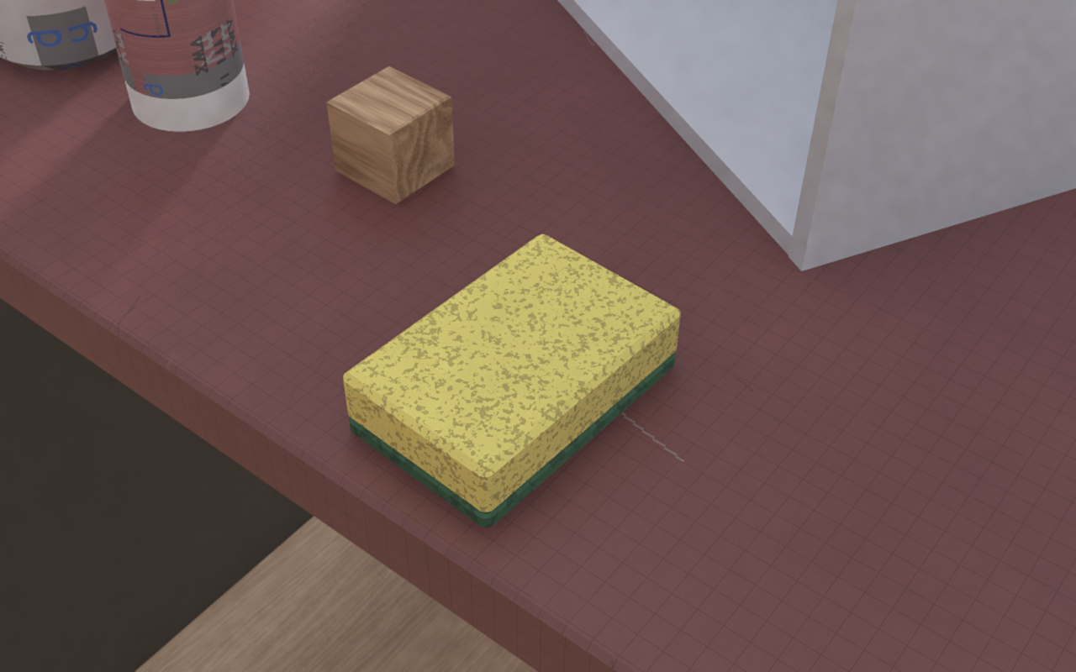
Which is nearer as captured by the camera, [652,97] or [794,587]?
[794,587]

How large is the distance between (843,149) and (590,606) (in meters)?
0.171

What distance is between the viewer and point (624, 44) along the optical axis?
1.719 ft

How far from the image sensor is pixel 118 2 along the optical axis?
45.6 cm

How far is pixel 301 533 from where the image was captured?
151.2 centimetres

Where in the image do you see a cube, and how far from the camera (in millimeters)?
[392,133], 436 millimeters

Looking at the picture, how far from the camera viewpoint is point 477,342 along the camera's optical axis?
1.212 feet

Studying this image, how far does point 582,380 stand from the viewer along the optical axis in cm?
35.8

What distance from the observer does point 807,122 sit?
483 millimetres

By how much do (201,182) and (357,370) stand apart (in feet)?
0.477

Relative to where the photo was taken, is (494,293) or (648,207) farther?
(648,207)

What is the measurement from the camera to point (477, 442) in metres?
0.341

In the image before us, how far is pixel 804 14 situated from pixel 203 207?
0.271 m

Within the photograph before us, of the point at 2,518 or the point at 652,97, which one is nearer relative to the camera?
the point at 652,97

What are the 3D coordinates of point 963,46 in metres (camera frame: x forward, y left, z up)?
(0.392, -0.134, 0.091)

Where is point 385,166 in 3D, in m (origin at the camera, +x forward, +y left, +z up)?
(0.448, 0.055, 0.061)

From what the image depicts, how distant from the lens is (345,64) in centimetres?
52.7

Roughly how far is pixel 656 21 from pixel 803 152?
0.108 meters
